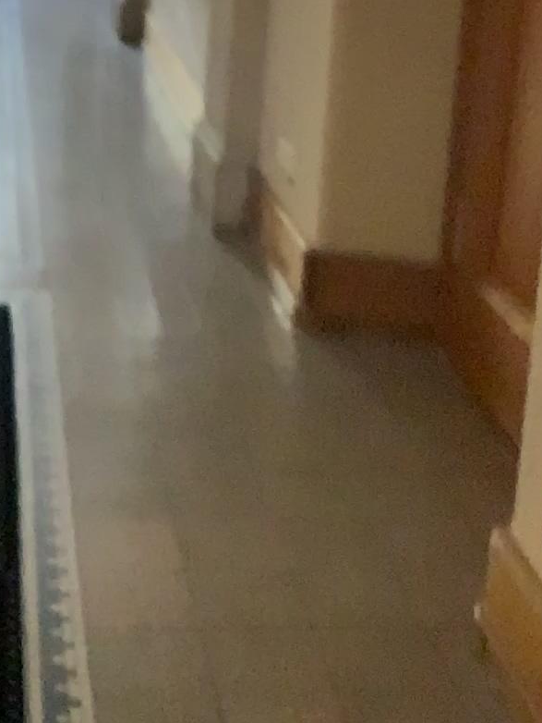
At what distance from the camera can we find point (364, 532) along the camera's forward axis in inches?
119

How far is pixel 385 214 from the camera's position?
403cm

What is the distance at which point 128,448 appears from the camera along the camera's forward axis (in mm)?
3296

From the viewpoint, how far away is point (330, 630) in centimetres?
269

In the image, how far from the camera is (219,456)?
330cm

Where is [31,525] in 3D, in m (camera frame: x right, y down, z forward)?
(-0.47, 0.32, 2.94)

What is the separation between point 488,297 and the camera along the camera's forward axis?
145 inches

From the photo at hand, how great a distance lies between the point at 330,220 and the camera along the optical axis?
4.04 meters

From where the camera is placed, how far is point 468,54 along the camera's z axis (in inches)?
149

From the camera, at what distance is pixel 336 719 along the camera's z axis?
244cm
